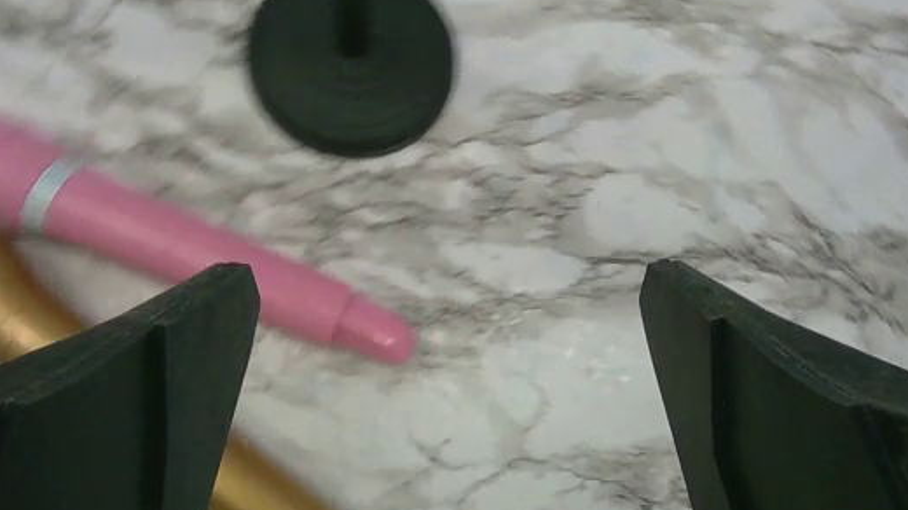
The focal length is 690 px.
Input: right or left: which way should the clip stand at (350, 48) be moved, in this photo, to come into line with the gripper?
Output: right
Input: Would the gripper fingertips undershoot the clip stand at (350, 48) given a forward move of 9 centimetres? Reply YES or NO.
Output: YES
